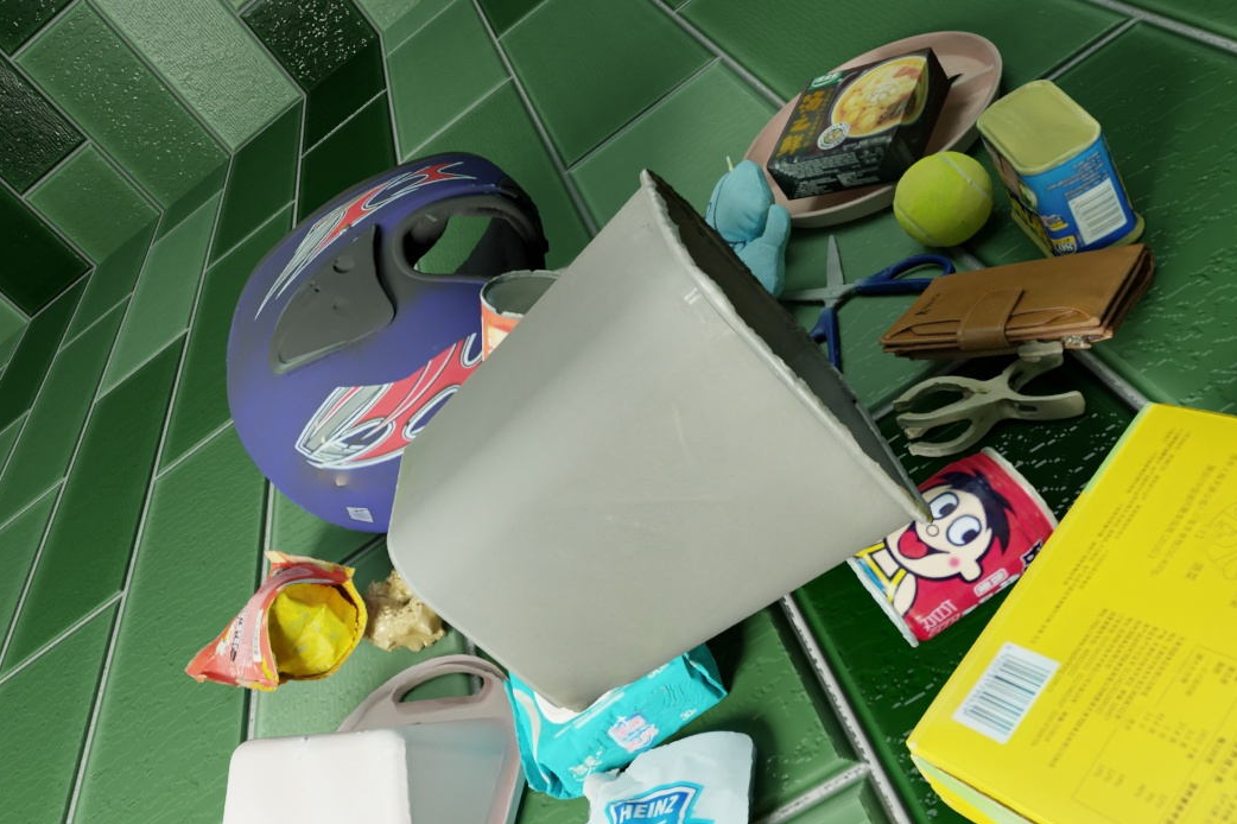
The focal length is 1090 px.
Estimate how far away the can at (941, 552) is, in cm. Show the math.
Opposite edges: (878, 603), (1030, 483)
True size ≈ 10.1 cm
Size in the image = sqrt((1030 - 878)^2 + (603 - 483)^2) = 194 px
Distance = focal length * true size / size in the image = 1090 * 10.1 / 194 = 56.7 cm
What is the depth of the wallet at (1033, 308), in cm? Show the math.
Opposite edges: (880, 338), (1144, 292)
True size ≈ 16.3 cm
Size in the image = sqrt((1144 - 880)^2 + (338 - 292)^2) = 268 px
Distance = focal length * true size / size in the image = 1090 * 16.3 / 268 = 66.3 cm
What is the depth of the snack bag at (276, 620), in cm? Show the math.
Opposite edges: (186, 673), (352, 569)
True size ≈ 15.9 cm
Size in the image = sqrt((352 - 186)^2 + (673 - 569)^2) = 196 px
Distance = focal length * true size / size in the image = 1090 * 15.9 / 196 = 88.4 cm
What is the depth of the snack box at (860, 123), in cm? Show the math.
Opposite edges: (771, 152), (942, 109)
True size ≈ 14.0 cm
Size in the image = sqrt((942 - 771)^2 + (152 - 109)^2) = 176 px
Distance = focal length * true size / size in the image = 1090 * 14.0 / 176 = 86.7 cm
